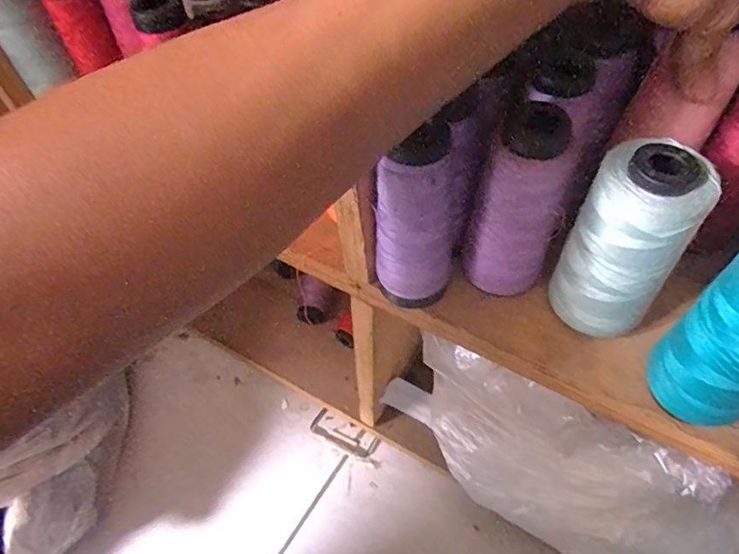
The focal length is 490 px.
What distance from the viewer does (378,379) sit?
0.51 m

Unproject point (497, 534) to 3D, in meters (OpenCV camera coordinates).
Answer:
(0.146, 0.291, 0.546)

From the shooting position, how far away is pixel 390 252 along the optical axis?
0.28 meters

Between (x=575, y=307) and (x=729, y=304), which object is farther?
(x=575, y=307)

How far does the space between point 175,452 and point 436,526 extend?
0.34 m

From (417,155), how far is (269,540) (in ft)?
1.67

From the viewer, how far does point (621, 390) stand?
0.881 feet

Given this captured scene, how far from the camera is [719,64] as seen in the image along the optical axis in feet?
0.73

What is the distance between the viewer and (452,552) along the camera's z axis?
54.6cm

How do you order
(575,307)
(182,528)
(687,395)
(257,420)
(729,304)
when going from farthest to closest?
1. (257,420)
2. (182,528)
3. (575,307)
4. (687,395)
5. (729,304)

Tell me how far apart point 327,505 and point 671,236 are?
1.637ft

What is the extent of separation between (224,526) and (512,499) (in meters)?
0.36

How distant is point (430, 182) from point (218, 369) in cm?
54.3

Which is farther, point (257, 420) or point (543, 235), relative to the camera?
point (257, 420)

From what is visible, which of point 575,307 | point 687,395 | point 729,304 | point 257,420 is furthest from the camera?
point 257,420

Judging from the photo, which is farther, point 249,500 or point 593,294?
point 249,500

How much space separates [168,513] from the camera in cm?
59.1

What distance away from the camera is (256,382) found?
2.208 feet

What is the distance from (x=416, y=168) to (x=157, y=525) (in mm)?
558

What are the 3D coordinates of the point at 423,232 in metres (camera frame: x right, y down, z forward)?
(0.029, -0.024, 0.256)

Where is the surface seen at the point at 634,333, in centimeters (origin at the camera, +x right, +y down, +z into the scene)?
(15.8, 3.3, 28.2)

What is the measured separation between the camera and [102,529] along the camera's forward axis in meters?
0.59

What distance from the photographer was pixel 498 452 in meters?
0.37
